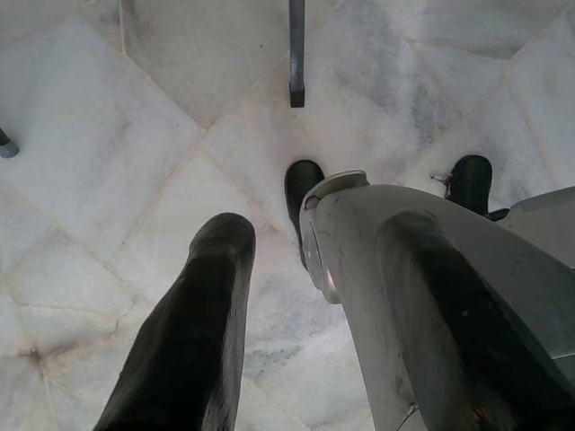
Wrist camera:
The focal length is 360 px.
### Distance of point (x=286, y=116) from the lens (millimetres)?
About 576 millimetres

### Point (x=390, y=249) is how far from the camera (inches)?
About 3.6 inches

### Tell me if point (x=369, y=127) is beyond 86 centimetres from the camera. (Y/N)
N

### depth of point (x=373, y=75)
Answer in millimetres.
About 571 millimetres

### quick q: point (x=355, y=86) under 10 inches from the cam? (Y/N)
N

